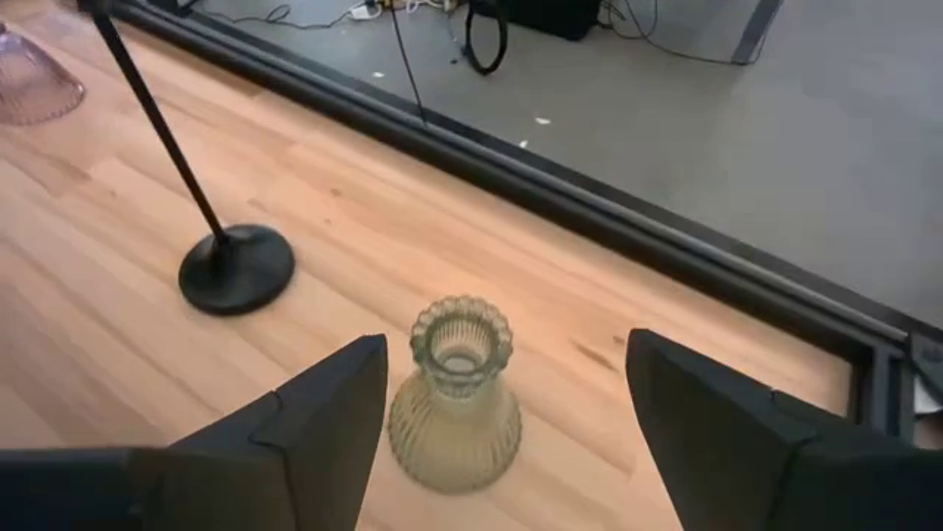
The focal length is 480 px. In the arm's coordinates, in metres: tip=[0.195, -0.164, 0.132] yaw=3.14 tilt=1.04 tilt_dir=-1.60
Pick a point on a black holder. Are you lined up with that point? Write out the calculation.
Black holder: pixel (237, 267)
Spot straight below the gripper: (477, 508)
Gap right in the picture ≈ -0.145 m
Gap up in the picture ≈ 0.129 m
Picture right, in the arm's axes = (cos(yaw), sin(yaw)) = (cos(3.14), sin(3.14)) = (-1.000, 0.002)
Picture up, in the arm's axes = (-sin(yaw), cos(yaw)) = (-0.002, -1.000)
Move = gap right * picture right + gap up * picture up = -0.145 * (-1.000, 0.002) + 0.129 * (-0.002, -1.000) = (0.145, -0.129) m
Goal = tip + move = (0.195, -0.164) + (0.145, -0.129) = (0.340, -0.293) m
Distance to move = sqrt(0.145^2 + (-0.129)^2) = 0.194 m
Lined up (within 0.02 m)? 0.194 >= 0.02, so no
